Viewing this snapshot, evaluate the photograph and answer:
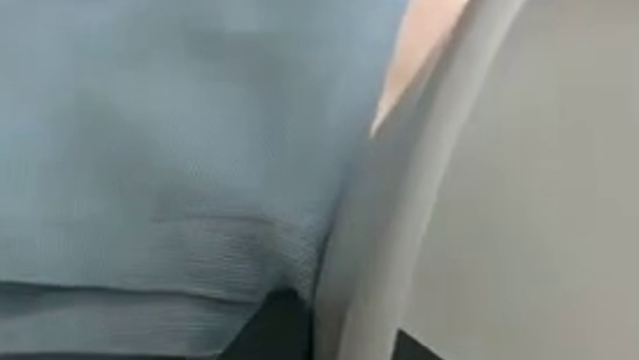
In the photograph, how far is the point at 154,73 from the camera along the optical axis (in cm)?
17.7

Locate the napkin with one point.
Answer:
(121,91)

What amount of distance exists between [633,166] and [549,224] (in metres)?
0.019

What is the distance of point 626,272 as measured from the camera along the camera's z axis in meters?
0.137

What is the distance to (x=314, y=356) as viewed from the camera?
88 millimetres

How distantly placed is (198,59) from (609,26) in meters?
0.093

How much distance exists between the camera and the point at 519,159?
124 mm

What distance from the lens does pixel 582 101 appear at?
0.127 metres

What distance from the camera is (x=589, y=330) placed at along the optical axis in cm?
13.5

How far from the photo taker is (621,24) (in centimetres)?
12.6

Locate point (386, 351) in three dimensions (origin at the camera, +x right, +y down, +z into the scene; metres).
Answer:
(0.006, 0.017, 0.075)

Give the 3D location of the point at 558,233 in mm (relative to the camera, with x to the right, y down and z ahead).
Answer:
(40, 9, 130)

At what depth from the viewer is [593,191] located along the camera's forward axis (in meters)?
0.131
